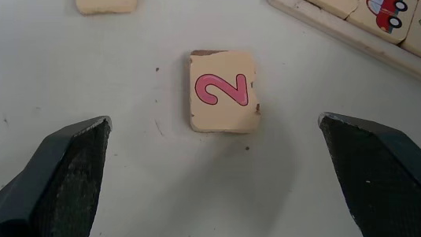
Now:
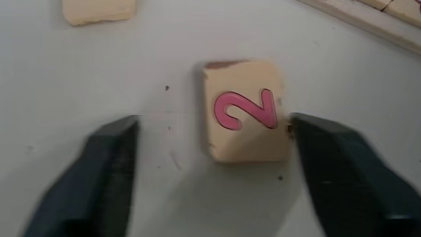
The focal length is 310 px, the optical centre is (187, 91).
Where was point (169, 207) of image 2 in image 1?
[152, 164]
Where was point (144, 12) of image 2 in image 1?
[143, 8]
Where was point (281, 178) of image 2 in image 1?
[248, 148]
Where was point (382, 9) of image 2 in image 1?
[344, 18]
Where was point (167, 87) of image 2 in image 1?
[157, 69]
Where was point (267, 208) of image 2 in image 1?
[235, 171]
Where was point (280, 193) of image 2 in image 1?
[247, 159]
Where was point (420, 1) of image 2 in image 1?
[377, 14]
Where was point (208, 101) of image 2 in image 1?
[191, 80]
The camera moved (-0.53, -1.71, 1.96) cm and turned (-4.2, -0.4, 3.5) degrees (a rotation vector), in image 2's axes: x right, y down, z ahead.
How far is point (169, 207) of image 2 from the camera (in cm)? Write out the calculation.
In image 1: (152, 164)
Lens distortion: small
Without the rotation = (152, 164) rotated by (4.2, 0.4, -3.5) degrees = (158, 142)
Parallax in y = 142 - 207 = -65 px
Pixels from centre = 142 - 91 = 51 px
Depth = (focal length * move down - pixels from centre * move ahead) / parallax = (310 * (-1.71) - 51 * 1.96) / (-65) = (-530.1 - 99.96) / (-65) = -630.06 / (-65) = 9.7 cm
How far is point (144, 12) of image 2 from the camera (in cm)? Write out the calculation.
In image 1: (143, 8)
Lens distortion: small
Without the rotation = (143, 8) rotated by (4.2, 0.4, -3.5) degrees = (138, -14)
Parallax in y = -14 - 12 = -26 px
Pixels from centre = -14 - 91 = -105 px
Depth = (focal length * move down - pixels from centre * move ahead) / parallax = (310 * (-1.71) - (-105) * 1.96) / (-26) = (-530.1 - (-205.8)) / (-26) = -324.3 / (-26) = 12.5 cm
